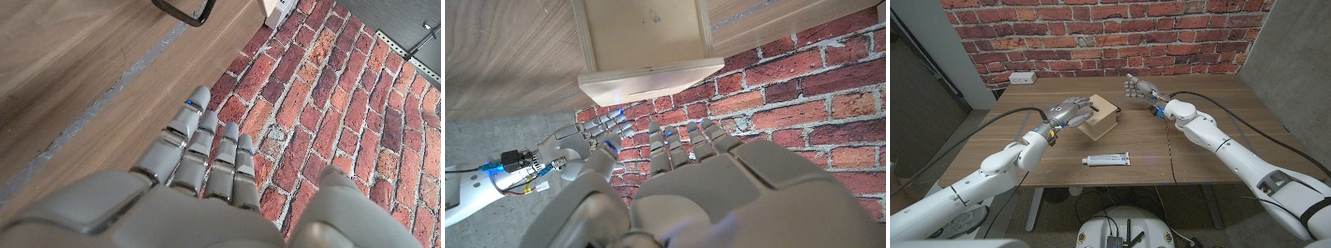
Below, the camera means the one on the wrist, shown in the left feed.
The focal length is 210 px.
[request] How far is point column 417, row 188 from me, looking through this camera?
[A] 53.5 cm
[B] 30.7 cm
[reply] [A] 53.5 cm
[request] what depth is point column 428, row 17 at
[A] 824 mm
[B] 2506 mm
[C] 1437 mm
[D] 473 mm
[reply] [C] 1437 mm
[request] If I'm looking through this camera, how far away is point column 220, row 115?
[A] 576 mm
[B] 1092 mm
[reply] [A] 576 mm
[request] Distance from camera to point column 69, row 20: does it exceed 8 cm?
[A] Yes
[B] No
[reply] [A] Yes
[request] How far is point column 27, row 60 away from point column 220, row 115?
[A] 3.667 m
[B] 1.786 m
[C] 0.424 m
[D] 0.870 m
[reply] [C] 0.424 m
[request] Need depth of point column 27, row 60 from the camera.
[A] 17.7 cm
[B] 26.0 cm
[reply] [A] 17.7 cm
